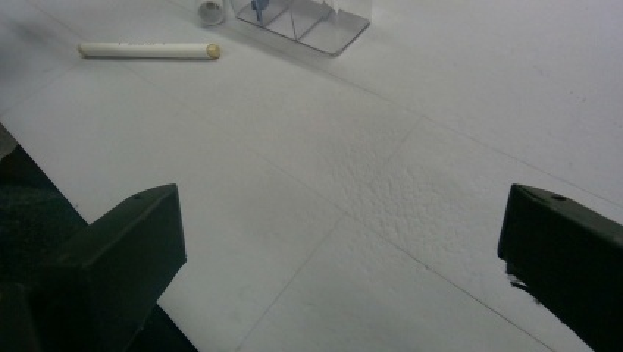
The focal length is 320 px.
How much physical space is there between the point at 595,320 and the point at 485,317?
10.3cm

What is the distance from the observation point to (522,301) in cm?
15.9

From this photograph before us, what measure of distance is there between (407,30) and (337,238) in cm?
19.7

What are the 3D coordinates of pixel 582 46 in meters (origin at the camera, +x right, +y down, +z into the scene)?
(0.208, -0.099, 0.243)

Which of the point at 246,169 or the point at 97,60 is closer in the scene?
the point at 246,169

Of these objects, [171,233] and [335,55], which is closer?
[171,233]

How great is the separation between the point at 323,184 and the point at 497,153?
0.11 meters

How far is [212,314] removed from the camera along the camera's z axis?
0.571 ft

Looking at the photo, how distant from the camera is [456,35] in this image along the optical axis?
0.868ft

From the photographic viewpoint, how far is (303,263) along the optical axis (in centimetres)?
18.3

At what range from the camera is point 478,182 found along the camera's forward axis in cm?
19.5

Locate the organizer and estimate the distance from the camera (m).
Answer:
(309, 22), 0.298 m

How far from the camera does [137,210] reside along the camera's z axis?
7.3cm

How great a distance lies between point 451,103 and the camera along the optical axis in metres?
0.23

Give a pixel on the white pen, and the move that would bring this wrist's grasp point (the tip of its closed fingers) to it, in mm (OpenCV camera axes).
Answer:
[147, 49], offset (-159, -123, 180)

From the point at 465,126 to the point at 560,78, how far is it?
85mm

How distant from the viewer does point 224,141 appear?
236mm

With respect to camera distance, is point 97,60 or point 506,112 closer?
point 506,112

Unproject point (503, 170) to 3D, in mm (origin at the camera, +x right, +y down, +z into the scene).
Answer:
(119, -3, 197)
